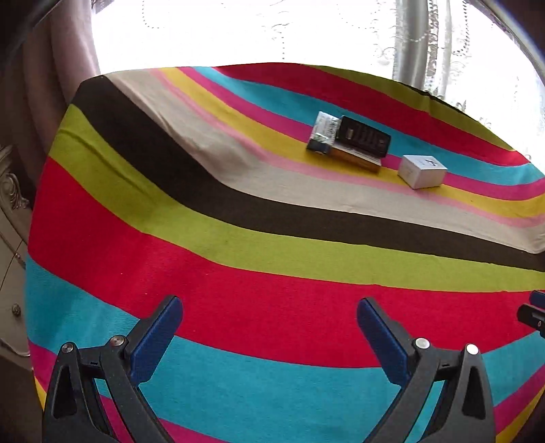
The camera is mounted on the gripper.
| foreground pick, the spot at pixel (x=304, y=332) vs the spot at pixel (x=326, y=279) | The spot at pixel (x=304, y=332). |
| lens-to-spot at pixel (x=389, y=259) distance | 17.9 cm. |
| farther from viewpoint the spot at pixel (x=268, y=89) vs the spot at pixel (x=171, y=219) | The spot at pixel (x=268, y=89). |
| spatial distance the spot at pixel (x=342, y=402) to the spot at pixel (x=171, y=219) | 20.6 cm. |
